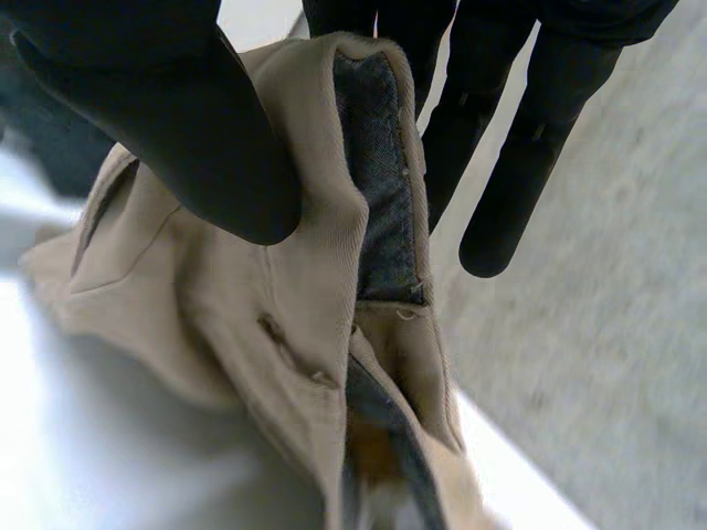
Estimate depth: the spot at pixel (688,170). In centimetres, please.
Close to 52.7 centimetres.
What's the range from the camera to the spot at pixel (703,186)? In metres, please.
Approximately 0.519 metres.
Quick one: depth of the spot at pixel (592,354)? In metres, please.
About 0.570 metres from the camera.
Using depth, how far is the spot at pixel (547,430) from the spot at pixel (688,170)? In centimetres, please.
I get 37.8 centimetres.
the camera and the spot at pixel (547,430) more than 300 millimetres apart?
Yes.
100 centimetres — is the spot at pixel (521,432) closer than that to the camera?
Yes.
